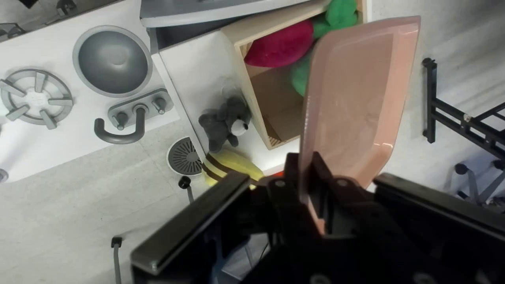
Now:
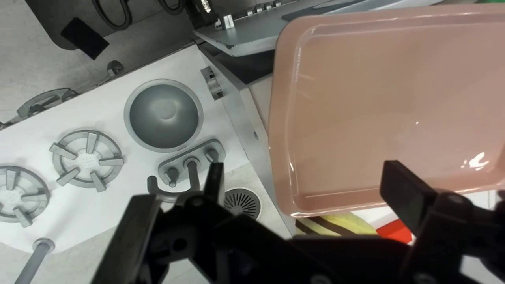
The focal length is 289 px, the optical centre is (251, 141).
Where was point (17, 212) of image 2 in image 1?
out of view
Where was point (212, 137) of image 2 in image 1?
[161, 86]
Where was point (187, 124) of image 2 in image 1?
[137, 72]
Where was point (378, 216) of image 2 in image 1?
[272, 165]
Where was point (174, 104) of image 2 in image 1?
[125, 51]
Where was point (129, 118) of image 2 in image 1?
[78, 61]
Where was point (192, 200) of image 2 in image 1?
on the gripper
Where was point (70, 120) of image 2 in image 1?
[17, 57]
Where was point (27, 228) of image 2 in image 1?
out of view
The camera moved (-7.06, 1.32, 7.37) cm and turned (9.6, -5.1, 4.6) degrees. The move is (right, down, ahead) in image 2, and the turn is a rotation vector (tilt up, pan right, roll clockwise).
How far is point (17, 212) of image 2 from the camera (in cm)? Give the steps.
In image 1: out of view, so can't triangulate
Depth by eye ≈ 60.4 cm
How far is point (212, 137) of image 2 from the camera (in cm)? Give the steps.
In image 1: (161, 86)
Lens distortion: small
With the camera's turn undone = (161, 86) rotated by (-9.6, 5.1, -4.6) degrees = (188, 142)
Shift in x = 188 − 212 = -24 px
Pixels from centre = 188 − 251 = -63 px
Depth = (focal length × move right − pixels from centre × move ahead) / shift = (289 × (-7.06) − (-63) × 7.37) / (-24) = (-2040.34 − (-464.31)) / (-24) = -1576.03 / (-24) = 65.7 cm
